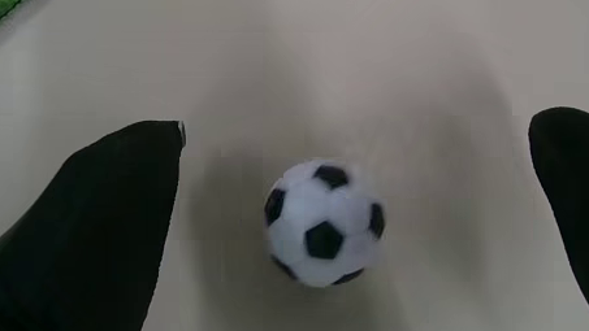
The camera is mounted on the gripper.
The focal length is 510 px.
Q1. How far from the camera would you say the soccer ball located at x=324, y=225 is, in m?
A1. 0.092 metres

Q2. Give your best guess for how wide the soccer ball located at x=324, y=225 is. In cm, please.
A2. 2.1 centimetres

